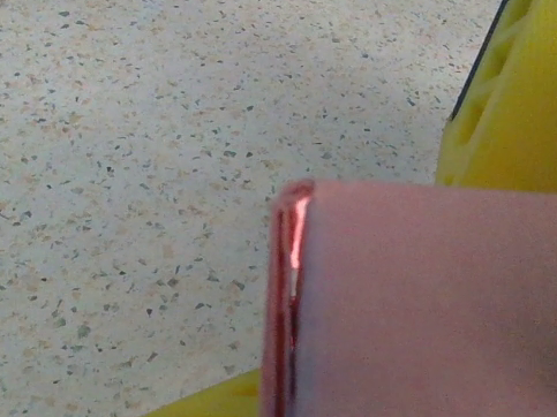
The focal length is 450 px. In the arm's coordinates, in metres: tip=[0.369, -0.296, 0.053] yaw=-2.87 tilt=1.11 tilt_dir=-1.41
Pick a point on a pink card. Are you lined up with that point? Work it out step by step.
Pink card: pixel (459, 341)
Where the gripper would land if lowered straight down: (292, 391)
Gap right in the image ~ 0.007 m
Gap up in the image ~ -0.008 m, after correcting for the viewing angle (in raw pixels, the point is above the landing spot)
Image right, in the arm's axes = (cos(yaw), sin(yaw)) = (cos(-2.87), sin(-2.87)) = (-0.963, -0.268)
Image up, in the arm's axes = (-sin(yaw), cos(yaw)) = (0.268, -0.963)
Move = gap right * image right + gap up * image up = 0.007 * (-0.963, -0.268) + (-0.008) * (0.268, -0.963) = (-0.009, 0.006) m
Goal = tip + move = (0.369, -0.296) + (-0.009, 0.006) = (0.360, -0.290) m
Distance to move = sqrt((-0.009)**2 + 0.006**2) = 0.011 m
Lined up (within 0.02 m)? 0.011 < 0.02, so yes
